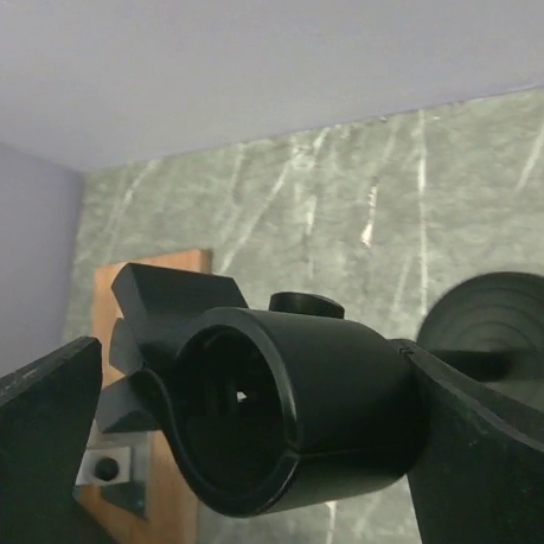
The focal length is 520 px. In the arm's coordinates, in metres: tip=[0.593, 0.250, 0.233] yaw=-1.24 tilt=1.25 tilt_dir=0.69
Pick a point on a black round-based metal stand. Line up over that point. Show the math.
Black round-based metal stand: at (512, 328)
Where the gripper would land: (242, 346)
Error right in the picture ≈ 0.002 m
Error up in the picture ≈ 0.024 m
Picture right, in the arm's axes = (cos(yaw), sin(yaw)) = (cos(-1.24), sin(-1.24)) = (0.325, -0.946)
Picture up, in the arm's axes = (-sin(yaw), cos(yaw)) = (0.946, 0.325)
Move = error right × picture right + error up × picture up = 0.002 × (0.325, -0.946) + 0.024 × (0.946, 0.325) = (0.023, 0.006) m
Target = tip + move = (0.593, 0.250) + (0.023, 0.006) = (0.616, 0.256) m
Distance to move = √(0.023² + 0.006²) = 0.024 m
Lined up before the move (within 0.02 m)? 0.024 ≥ 0.02, so no
